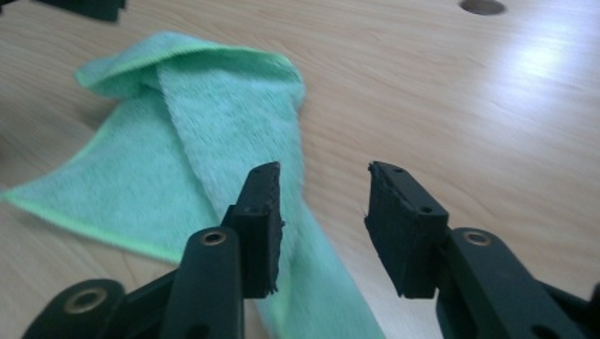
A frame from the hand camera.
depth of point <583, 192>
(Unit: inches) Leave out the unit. 7.2
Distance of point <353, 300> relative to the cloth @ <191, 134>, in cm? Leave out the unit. 14.0
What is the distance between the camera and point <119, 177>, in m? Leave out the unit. 0.201
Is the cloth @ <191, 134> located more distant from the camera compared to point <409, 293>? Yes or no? Yes.
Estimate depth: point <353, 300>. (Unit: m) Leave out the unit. 0.130
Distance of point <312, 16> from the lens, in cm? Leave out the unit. 35.2
